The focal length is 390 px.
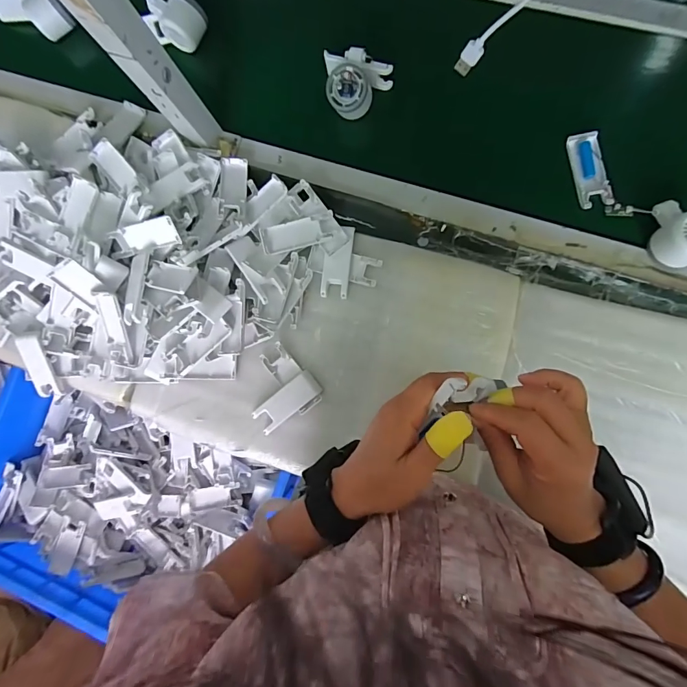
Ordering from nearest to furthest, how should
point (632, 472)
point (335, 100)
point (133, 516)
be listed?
point (632, 472)
point (335, 100)
point (133, 516)

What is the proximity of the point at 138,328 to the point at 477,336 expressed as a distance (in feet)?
1.556

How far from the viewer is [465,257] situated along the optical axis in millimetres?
563

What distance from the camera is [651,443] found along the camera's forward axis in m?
0.508

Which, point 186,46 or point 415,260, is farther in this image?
point 186,46

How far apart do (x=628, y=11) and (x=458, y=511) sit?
72.0 centimetres

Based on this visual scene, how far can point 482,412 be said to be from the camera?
288 millimetres

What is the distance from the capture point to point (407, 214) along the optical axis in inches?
22.77

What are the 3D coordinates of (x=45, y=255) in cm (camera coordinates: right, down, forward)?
(-43.6, -12.8, 57.6)

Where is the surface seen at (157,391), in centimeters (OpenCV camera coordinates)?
(-28.1, 7.2, 59.6)

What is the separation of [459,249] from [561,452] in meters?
0.372

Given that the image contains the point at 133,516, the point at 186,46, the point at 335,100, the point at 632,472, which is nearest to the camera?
the point at 632,472

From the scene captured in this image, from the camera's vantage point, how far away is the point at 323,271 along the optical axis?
570mm

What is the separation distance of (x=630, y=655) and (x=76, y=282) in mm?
644

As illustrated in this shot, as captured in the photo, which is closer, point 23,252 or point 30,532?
point 23,252

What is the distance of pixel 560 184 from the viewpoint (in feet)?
1.801

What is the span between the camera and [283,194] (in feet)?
1.851

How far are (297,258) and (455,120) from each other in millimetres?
308

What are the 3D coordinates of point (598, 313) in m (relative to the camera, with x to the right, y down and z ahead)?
(0.340, -0.040, 0.526)

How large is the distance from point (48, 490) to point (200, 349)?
1.522ft

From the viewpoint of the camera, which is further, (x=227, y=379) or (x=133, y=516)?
(x=133, y=516)

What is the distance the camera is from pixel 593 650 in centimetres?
22.4

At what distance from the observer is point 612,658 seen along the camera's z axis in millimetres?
219
